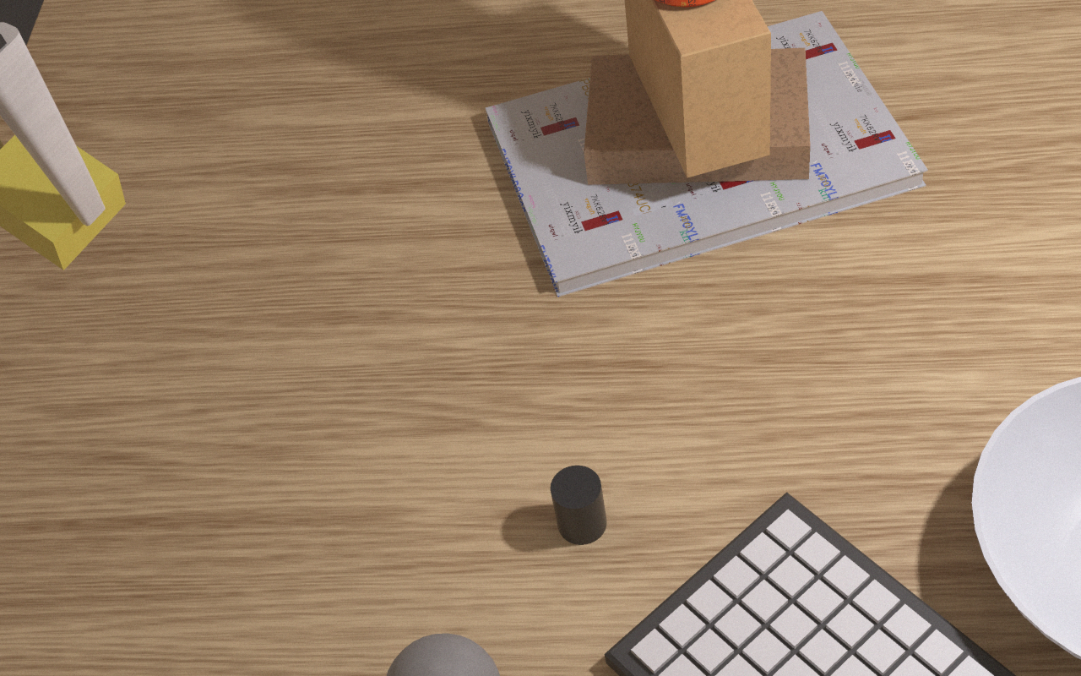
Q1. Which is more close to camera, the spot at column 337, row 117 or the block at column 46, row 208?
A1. The block at column 46, row 208.

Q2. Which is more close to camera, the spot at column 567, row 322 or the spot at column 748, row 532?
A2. The spot at column 748, row 532.

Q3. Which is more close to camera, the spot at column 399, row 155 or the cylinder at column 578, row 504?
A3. The cylinder at column 578, row 504.

